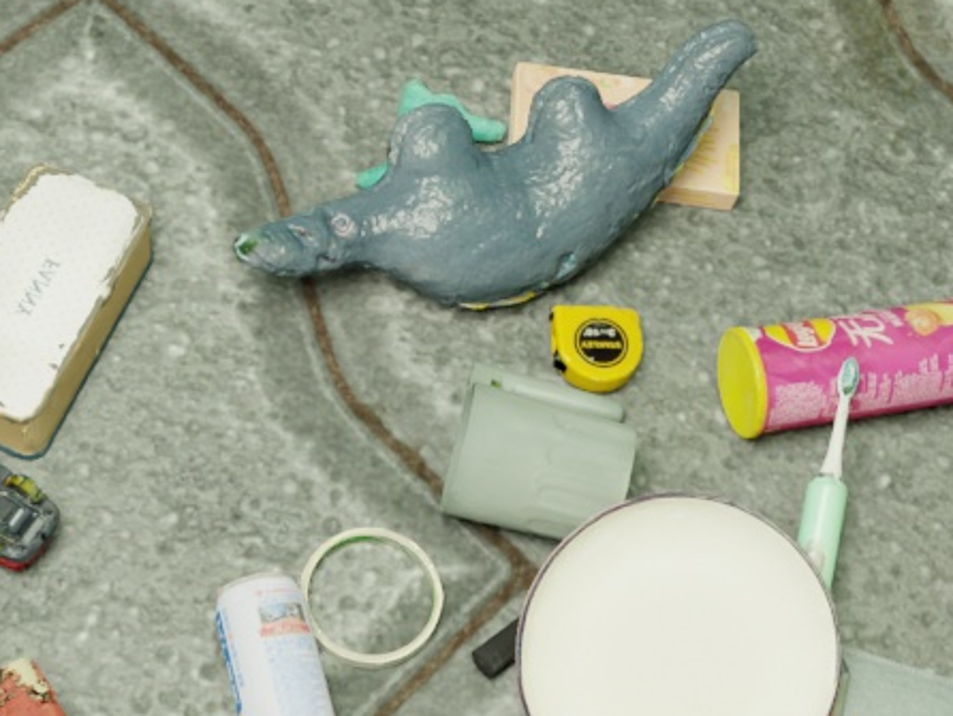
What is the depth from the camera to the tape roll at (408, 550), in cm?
117.6
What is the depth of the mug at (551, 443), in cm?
120.7
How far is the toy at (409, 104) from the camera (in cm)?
130.2
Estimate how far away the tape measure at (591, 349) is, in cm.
126.1
